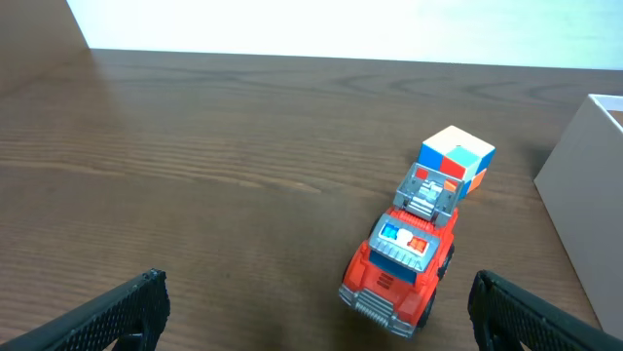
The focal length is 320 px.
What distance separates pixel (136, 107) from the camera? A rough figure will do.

46 cm

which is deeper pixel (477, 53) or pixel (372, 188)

pixel (477, 53)

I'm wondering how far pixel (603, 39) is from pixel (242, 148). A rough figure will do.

60 cm

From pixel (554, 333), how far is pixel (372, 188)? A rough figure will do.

27 cm

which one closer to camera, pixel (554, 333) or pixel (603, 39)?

pixel (554, 333)

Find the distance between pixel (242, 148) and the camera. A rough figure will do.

39 cm

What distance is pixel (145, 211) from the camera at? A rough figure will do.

31 cm

